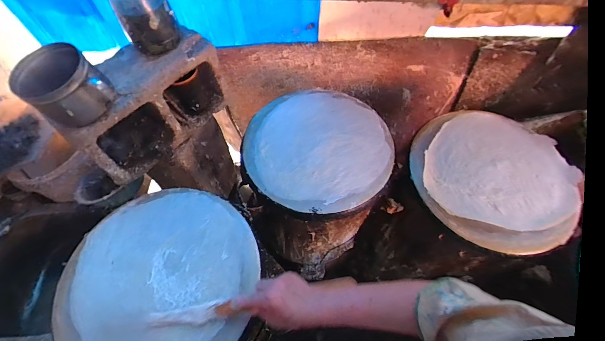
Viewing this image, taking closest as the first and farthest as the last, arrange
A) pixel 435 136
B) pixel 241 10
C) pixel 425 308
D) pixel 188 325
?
pixel 425 308 < pixel 188 325 < pixel 435 136 < pixel 241 10

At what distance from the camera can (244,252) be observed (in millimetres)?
595

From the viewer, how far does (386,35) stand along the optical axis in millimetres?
886

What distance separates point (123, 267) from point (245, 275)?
0.232 m

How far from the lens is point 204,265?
57.4cm

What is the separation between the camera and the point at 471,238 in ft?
2.051

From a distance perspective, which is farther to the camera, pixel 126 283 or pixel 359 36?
pixel 359 36

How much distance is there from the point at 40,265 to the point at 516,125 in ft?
4.801

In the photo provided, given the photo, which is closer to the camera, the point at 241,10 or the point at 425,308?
the point at 425,308

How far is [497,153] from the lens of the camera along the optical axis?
692mm

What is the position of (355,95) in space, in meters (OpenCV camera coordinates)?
(0.193, -0.271, 1.059)

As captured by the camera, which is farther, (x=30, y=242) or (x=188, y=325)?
(x=30, y=242)

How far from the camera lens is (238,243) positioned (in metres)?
0.601

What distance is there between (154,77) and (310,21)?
460 mm

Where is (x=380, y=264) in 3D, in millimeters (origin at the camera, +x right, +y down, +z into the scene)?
(290, 351, 1098)

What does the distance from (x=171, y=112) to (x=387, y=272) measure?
0.885 metres

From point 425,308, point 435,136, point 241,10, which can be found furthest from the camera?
point 241,10

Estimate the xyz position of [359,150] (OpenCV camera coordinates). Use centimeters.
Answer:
(14.0, -4.8, 71.9)

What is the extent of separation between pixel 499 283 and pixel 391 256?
319mm

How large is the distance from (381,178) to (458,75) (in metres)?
0.524

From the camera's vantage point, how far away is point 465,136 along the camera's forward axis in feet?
2.487

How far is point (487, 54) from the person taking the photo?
0.868 metres

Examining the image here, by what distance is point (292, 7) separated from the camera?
80.9 centimetres
